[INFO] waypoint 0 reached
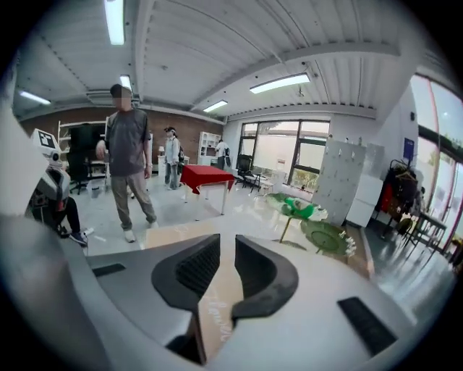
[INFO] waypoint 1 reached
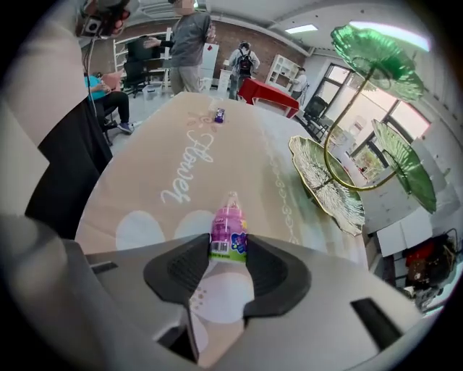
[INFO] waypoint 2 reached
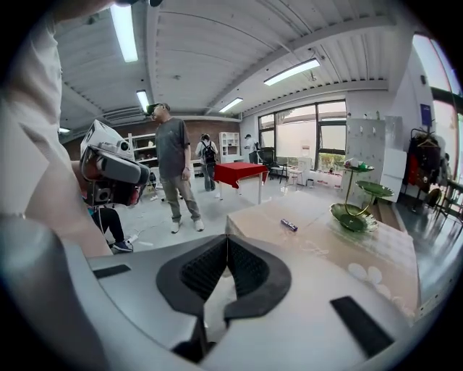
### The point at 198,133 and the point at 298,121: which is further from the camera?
The point at 198,133

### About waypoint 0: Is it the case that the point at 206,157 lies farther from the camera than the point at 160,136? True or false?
True

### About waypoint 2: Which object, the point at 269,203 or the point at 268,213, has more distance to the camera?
The point at 269,203

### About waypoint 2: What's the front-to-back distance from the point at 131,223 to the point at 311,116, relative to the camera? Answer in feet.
3.9 feet

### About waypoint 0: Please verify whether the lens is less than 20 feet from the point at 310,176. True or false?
True

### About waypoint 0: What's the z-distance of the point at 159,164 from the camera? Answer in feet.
12.0 feet

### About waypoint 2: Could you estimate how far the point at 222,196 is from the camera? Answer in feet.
8.1 feet

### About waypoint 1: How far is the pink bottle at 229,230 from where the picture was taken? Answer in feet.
0.3 feet

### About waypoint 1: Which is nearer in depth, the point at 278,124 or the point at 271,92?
The point at 278,124

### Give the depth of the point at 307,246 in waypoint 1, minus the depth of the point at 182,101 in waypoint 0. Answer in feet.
-10.8 feet

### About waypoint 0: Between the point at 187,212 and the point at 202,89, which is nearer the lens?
The point at 187,212

